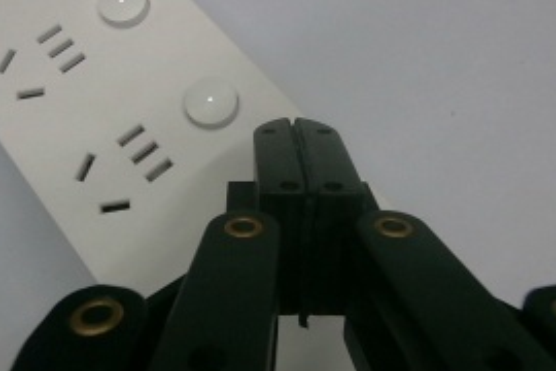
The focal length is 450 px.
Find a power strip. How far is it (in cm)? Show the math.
Location: (120, 95)
Opposite edges: (18, 168), (192, 4)
Apparent size = √((192 − 18)² + (168 − 4)²) = 239 px
Actual size ≈ 6.8 cm
Distance = focal length × actual size ÷ apparent size = 450 × 6.8 ÷ 239 = 12.8 cm
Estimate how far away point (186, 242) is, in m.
0.111
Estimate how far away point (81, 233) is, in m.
0.112
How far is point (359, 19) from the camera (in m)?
0.167
